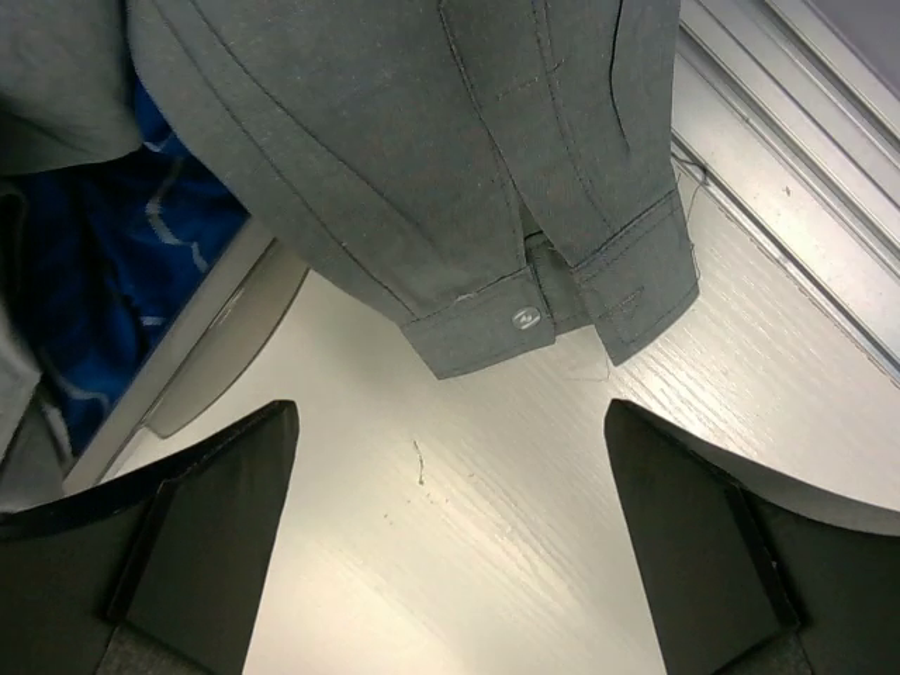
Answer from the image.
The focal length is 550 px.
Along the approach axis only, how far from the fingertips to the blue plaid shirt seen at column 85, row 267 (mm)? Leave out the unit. 50
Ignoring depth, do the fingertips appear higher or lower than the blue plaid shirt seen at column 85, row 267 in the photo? lower
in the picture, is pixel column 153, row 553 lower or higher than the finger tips lower
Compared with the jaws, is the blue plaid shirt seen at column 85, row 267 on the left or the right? left
